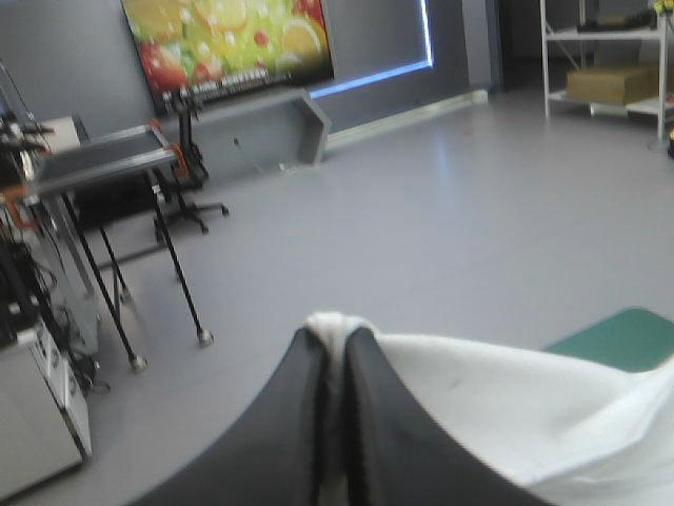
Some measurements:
[request] does the camera sit more than 8.4 metres from the spot at pixel (177, 60)
[reply] No.
[request] does the camera sit more than 7.4 metres from the spot at pixel (487, 179)
[reply] No.
[request] does the camera sit more than 4.8 metres from the spot at pixel (428, 188)
[reply] No.
